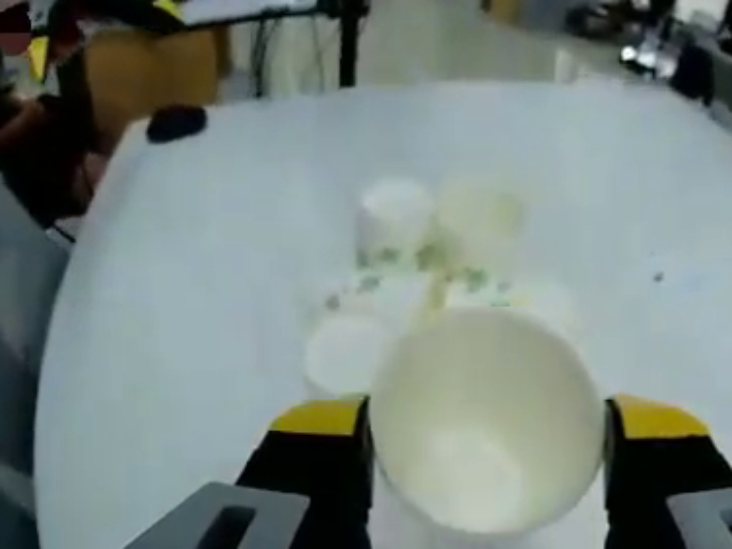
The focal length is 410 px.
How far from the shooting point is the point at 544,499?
3.37 inches

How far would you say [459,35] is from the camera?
12.132ft

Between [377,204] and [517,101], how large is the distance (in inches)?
19.02

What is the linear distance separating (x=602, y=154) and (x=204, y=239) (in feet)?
1.746

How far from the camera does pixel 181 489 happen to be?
0.224m

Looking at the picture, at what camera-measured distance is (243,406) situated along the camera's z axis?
10.61 inches

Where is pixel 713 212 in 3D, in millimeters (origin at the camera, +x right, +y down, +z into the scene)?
(465, -73, 409)

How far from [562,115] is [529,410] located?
25.24 inches

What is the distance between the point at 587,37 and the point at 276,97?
528.9 centimetres

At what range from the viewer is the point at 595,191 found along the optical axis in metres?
0.438

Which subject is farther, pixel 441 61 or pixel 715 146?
pixel 441 61

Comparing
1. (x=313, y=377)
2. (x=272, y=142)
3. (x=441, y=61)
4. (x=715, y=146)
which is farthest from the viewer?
(x=441, y=61)

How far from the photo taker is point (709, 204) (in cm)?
42.2

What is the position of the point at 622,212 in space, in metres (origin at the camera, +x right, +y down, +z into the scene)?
(0.296, -0.069, 0.409)

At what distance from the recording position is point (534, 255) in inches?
14.30

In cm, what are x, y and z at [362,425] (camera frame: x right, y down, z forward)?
(-0.3, 3.7, 9.6)

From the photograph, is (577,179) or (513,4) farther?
(513,4)

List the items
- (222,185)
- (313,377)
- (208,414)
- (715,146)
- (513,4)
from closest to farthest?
(313,377), (208,414), (222,185), (715,146), (513,4)

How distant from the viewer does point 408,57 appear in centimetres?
314.1

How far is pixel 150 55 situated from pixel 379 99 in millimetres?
1553

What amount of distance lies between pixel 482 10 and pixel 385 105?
5190mm

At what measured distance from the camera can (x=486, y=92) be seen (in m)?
0.647
